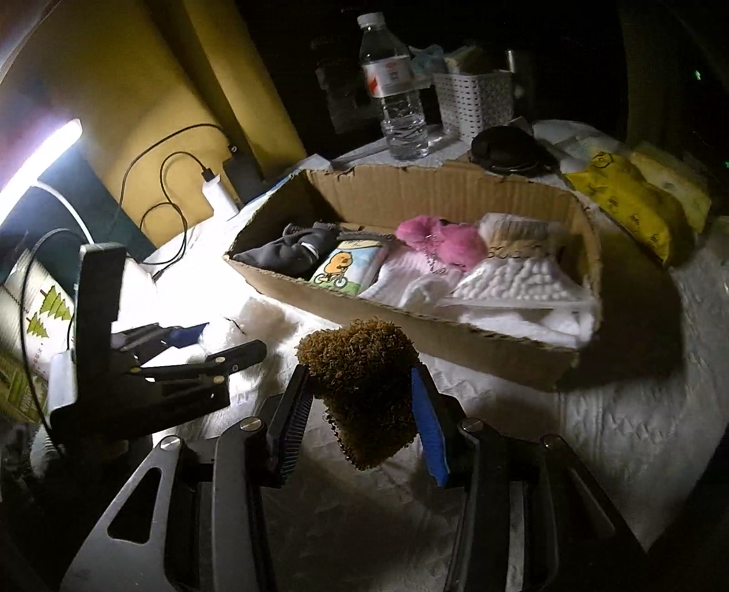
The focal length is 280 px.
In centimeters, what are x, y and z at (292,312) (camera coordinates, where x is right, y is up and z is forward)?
(-6.0, -1.4, 24.1)

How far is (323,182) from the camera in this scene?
0.27 meters

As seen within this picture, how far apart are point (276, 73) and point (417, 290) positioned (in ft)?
1.33

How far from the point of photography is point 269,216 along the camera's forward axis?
0.824 feet

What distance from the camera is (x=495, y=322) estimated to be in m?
0.14

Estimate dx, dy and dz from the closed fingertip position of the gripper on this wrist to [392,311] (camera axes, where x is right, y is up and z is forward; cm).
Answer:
(1.5, 2.9, 1.1)

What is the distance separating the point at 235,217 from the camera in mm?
350

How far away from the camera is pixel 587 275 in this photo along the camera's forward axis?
0.12 m

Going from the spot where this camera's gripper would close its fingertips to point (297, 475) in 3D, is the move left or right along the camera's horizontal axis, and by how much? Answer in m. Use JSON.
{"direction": "left", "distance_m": 0.043}

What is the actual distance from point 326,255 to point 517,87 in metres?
0.43

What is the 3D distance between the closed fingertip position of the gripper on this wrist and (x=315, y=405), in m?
0.07

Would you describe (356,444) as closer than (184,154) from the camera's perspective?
Yes

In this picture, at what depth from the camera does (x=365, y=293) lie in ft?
0.58

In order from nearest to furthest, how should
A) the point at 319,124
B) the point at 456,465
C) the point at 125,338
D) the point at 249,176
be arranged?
the point at 456,465 < the point at 125,338 < the point at 249,176 < the point at 319,124

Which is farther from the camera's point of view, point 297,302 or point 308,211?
point 308,211

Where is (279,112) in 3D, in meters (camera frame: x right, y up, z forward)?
(-0.116, 0.265, 0.328)

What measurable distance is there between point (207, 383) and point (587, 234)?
0.25 metres

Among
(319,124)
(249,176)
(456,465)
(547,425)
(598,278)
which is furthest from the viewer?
(319,124)

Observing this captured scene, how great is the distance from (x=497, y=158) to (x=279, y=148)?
0.31 meters

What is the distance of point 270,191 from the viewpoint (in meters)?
0.36

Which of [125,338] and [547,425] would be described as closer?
[547,425]

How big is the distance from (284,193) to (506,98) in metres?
0.36

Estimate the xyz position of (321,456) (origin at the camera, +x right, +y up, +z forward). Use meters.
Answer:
(-0.025, -0.103, 0.159)

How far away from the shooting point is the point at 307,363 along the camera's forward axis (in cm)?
12.1

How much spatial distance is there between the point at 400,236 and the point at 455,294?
6.8 centimetres

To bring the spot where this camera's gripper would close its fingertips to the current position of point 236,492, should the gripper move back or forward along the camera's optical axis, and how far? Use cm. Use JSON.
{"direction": "back", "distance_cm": 8.2}

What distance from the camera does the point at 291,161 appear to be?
40.0 cm
